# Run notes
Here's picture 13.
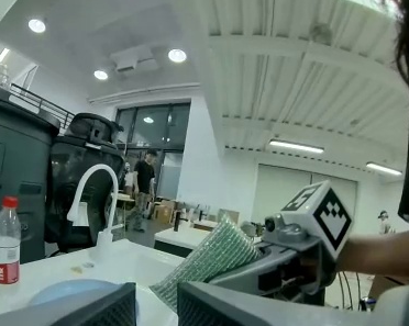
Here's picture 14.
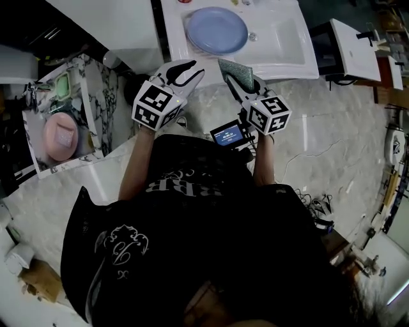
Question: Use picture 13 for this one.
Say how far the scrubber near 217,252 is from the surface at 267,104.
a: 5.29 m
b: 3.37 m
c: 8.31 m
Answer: b: 3.37 m

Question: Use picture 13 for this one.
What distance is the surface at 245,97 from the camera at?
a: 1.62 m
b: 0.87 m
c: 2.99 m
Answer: c: 2.99 m

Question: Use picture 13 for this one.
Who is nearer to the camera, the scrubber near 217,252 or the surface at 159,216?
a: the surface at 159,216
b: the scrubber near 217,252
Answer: b: the scrubber near 217,252

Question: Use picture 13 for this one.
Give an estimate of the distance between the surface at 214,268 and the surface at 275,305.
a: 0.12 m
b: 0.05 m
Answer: a: 0.12 m

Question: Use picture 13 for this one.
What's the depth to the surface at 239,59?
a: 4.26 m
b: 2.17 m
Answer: b: 2.17 m

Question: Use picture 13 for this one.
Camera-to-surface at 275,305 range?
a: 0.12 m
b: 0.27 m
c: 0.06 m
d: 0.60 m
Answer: c: 0.06 m

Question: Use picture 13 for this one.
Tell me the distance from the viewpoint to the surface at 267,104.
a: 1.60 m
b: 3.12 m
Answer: b: 3.12 m

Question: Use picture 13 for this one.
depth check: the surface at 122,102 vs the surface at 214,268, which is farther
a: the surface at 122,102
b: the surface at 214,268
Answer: a: the surface at 122,102

